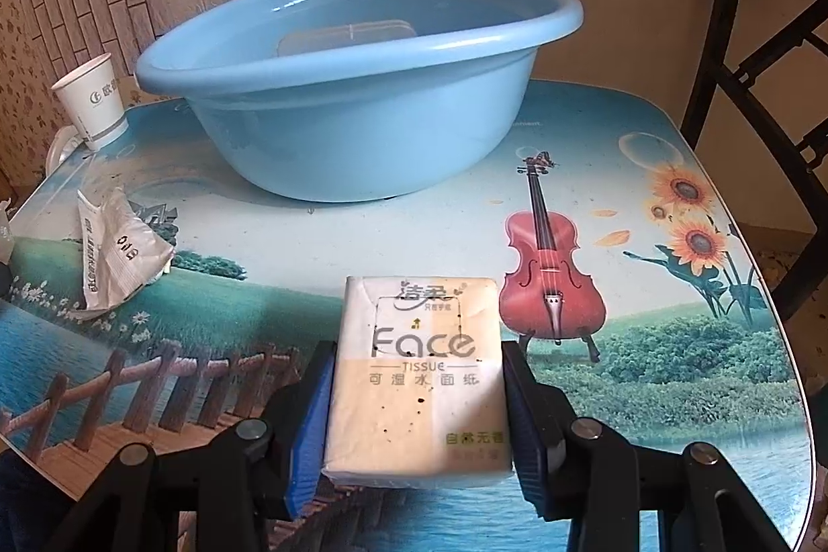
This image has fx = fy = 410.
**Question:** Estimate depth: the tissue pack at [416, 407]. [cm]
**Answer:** It's about 9.5cm away.

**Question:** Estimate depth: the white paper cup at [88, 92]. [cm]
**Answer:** It's about 27.5cm away.

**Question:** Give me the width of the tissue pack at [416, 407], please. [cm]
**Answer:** I'd estimate 4.3cm.

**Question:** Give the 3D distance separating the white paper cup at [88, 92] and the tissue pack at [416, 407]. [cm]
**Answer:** About 40.0cm apart.

